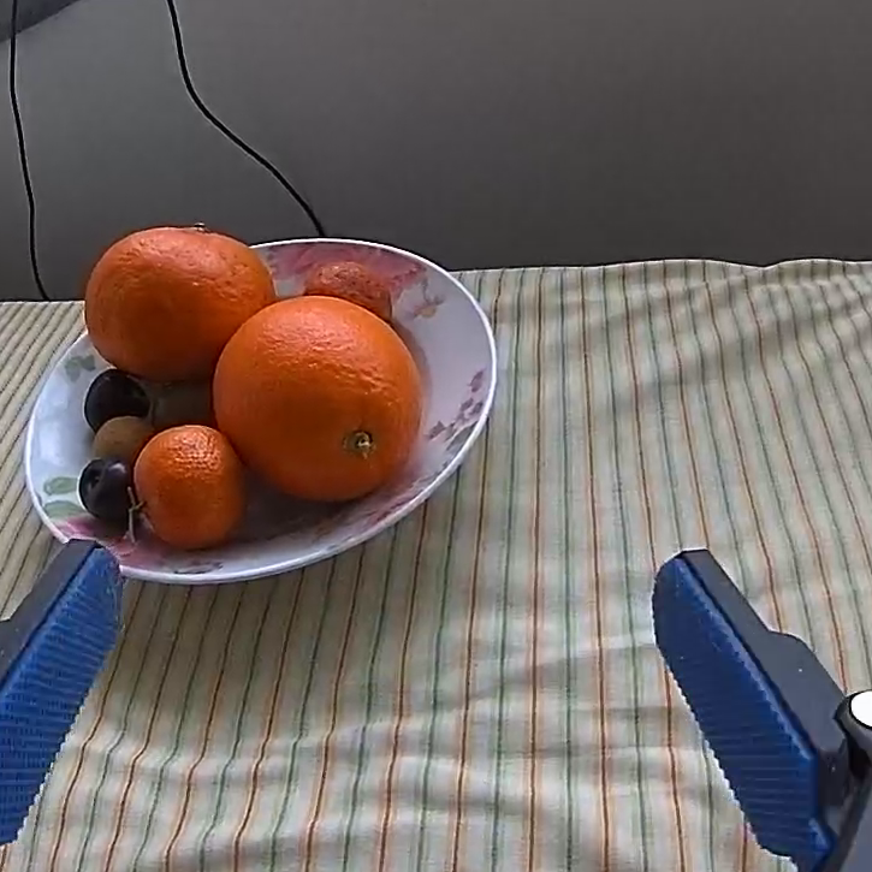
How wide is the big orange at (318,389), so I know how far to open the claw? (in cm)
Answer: 6.3 centimeters wide.
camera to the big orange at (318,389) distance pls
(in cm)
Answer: It's about 20.5 centimeters away.
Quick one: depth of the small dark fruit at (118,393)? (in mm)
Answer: I'd say 266 millimeters.
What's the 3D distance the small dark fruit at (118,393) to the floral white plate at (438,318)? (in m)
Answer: approx 0.125 meters
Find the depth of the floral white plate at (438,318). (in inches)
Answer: That's 11.1 inches.
